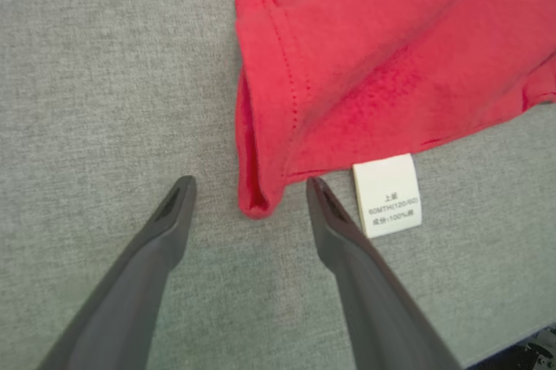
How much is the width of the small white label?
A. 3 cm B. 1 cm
A
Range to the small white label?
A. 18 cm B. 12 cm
B
